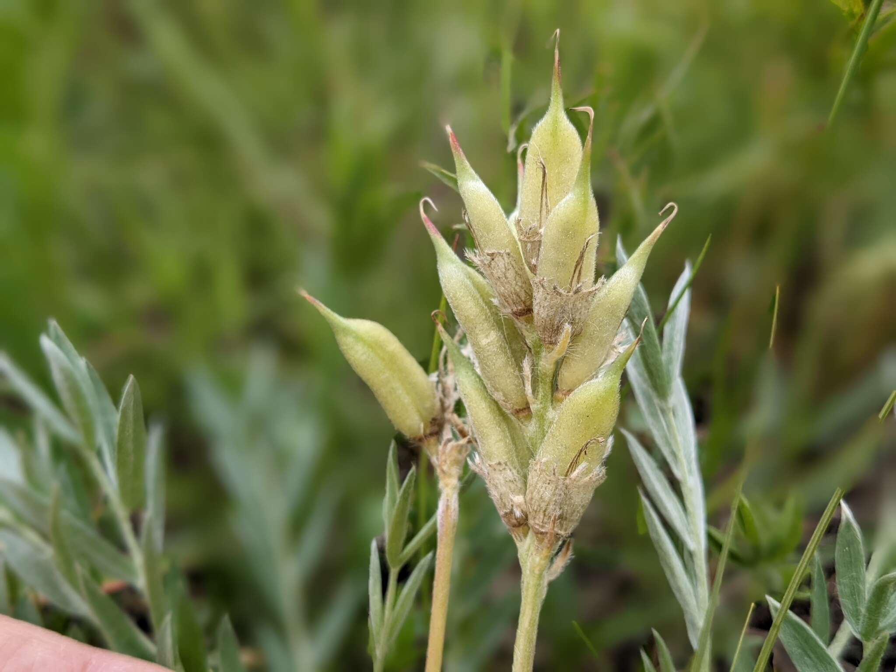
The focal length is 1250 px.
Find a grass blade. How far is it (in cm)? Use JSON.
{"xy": [686, 284], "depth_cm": 12.4}
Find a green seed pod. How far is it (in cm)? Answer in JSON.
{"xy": [479, 326], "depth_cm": 11.3}
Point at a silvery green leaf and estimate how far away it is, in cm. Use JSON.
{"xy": [689, 462], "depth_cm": 12.7}
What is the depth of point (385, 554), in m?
0.12
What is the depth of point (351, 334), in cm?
11.9
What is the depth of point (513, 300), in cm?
11.2
